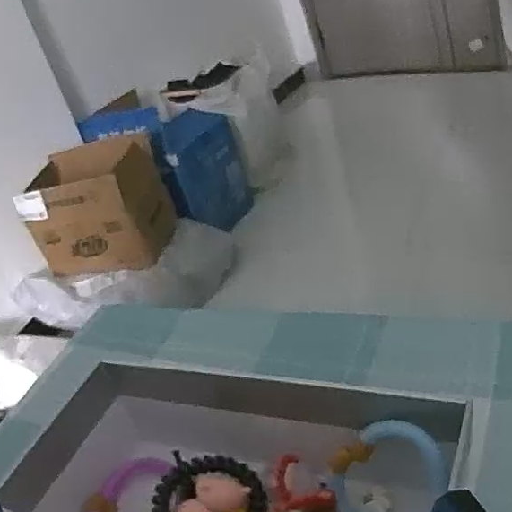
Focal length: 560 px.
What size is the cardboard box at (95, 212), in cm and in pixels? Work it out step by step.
Physical size ≈ 29.3 cm
Opposite edges: (35, 240), (162, 183)
Apparent size = √((162 - 35)² + (240 - 183)²) = 139 px
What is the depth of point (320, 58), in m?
2.229
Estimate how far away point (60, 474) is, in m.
0.257
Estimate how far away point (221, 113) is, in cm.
135.0
